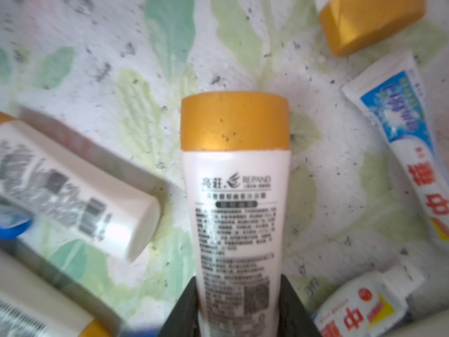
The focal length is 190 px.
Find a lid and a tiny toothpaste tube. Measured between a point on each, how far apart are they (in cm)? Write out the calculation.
Lid: at (404, 276), depth ≈ 10.2 cm
Tiny toothpaste tube: at (387, 91), depth ≈ 8.3 cm
Difference in the image plane ≈ 8.9 cm
Depth difference = 10.2 - 8.3 = 1.9 cm
Distance = √(difference in the image plane² + depth difference²) = √(8.9² + 1.9²) = 9.1 cm
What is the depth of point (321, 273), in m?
0.11
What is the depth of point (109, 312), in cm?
13.1
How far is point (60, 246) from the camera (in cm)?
13.0
